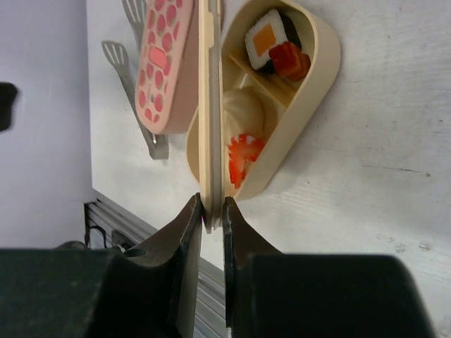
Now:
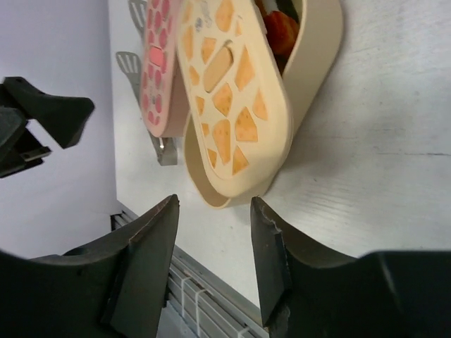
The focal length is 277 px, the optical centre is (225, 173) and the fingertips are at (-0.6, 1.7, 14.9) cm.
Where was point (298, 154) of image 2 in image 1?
[295, 159]
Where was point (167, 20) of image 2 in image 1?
[173, 25]
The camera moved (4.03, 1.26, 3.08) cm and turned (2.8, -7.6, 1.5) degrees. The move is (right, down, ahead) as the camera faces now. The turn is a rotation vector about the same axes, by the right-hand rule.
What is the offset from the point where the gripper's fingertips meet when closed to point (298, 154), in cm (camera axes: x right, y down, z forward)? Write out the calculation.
Match in image 1: (295, 159)
Lens distortion: small
Without the rotation = (295, 159) rotated by (-2.8, 7.6, -1.5) degrees = (335, 170)
Shift in x = 335 − 298 = 37 px
Pixels from centre = 335 − 225 = 110 px
Depth = (focal length × move right − pixels from centre × move ahead) ÷ shift = (277 × 4.03 − 110 × 3.08) ÷ 37 = (1116.31 − 338.8) ÷ 37 = 777.51 ÷ 37 = 21.0 cm
Right of the camera = (x − centre x) × depth ÷ focal length = (298 − 225) × 21.0 ÷ 277 = 5.5 cm
Down from the camera = (y − centre y) × depth ÷ focal length = (154 − 173) × 21.0 ÷ 277 = -1.4 cm
From the fingertips = (right, down, depth) − fingertips = (5.5, -1.4, 21.0) − (-0.6, 1.7, 14.9) = (6.1, -3.1, 6.1) cm
If I closed now, would that point be between the fingertips? no
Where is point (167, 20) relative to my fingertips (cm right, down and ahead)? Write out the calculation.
Match in image 1: (173, 25)
Lens distortion: small
Without the rotation = (173, 25) rotated by (-2.8, 7.6, -1.5) degrees = (208, 45)
Shift in x = 208 − 167 = 41 px
Pixels from centre = 208 − 225 = -17 px
Depth = (focal length × move right − pixels from centre × move ahead) ÷ shift = (277 × 4.03 − (-17) × 3.08) ÷ 41 = (1116.31 − (-52.36)) ÷ 41 = 1168.67 ÷ 41 = 28.5 cm
Right of the camera ≈ -6.1 cm
Down from the camera ≈ -15.9 cm
From the fingertips = (right, down, depth) − fingertips = (-6.1, -15.9, 28.5) − (-0.6, 1.7, 14.9) = (-5.5, -17.6, 13.6) cm
If I closed now, would that point be between the fingertips? no
